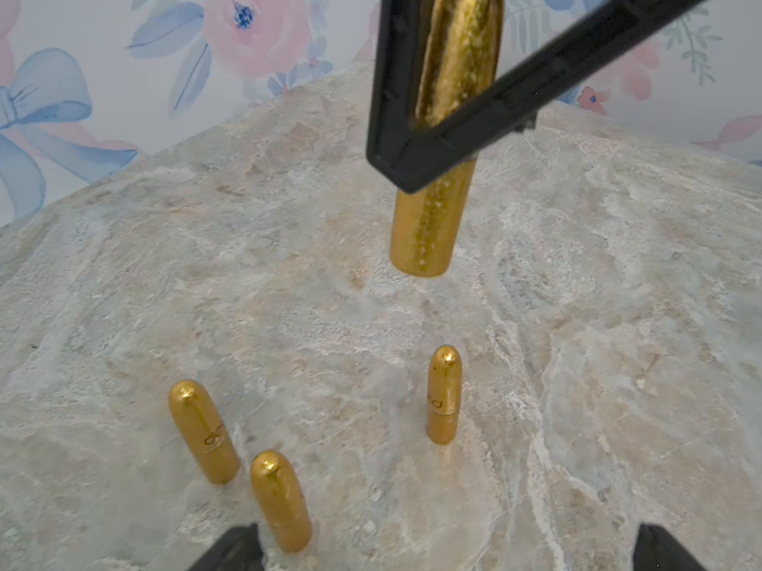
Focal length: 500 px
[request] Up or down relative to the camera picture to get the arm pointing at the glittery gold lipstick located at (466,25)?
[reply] up
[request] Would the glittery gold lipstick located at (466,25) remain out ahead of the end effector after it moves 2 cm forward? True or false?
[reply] true
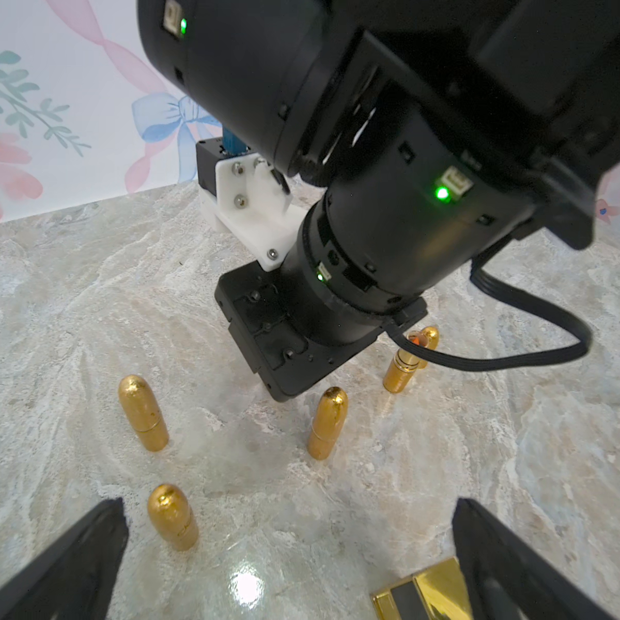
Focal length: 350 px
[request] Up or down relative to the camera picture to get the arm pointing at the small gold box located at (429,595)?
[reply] down
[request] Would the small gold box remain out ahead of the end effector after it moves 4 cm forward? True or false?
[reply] false
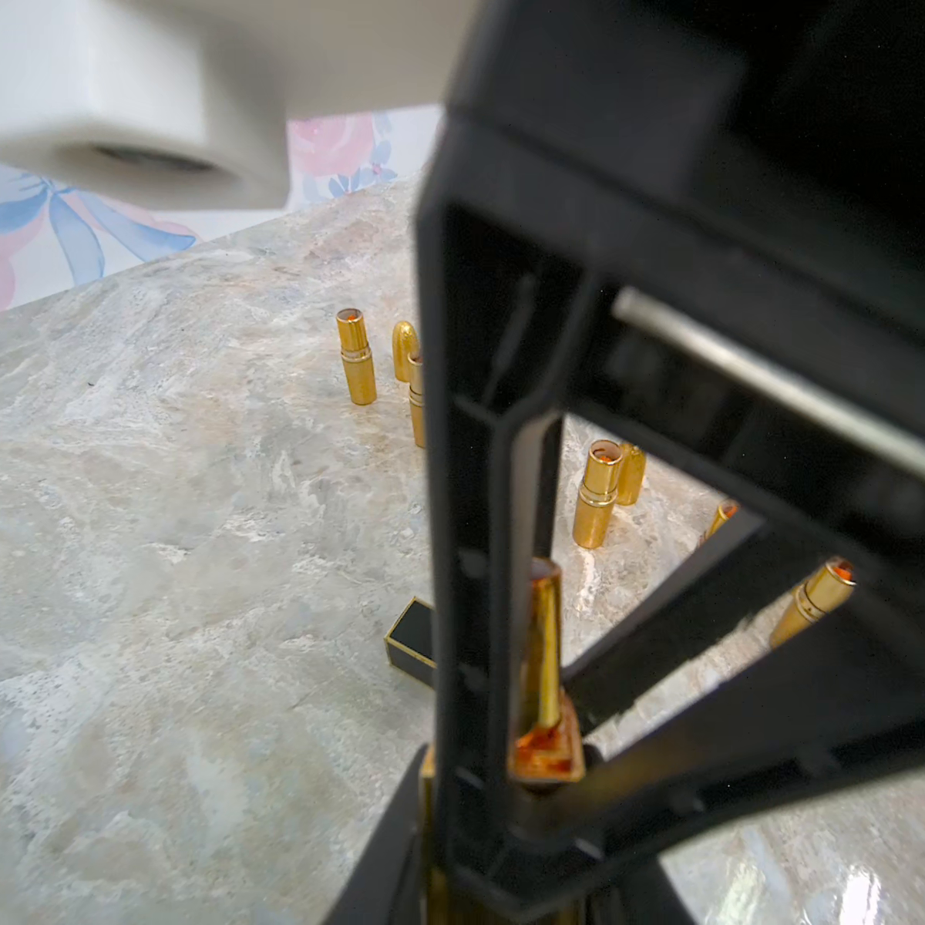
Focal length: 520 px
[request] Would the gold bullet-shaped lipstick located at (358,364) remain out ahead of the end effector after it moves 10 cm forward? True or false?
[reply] true
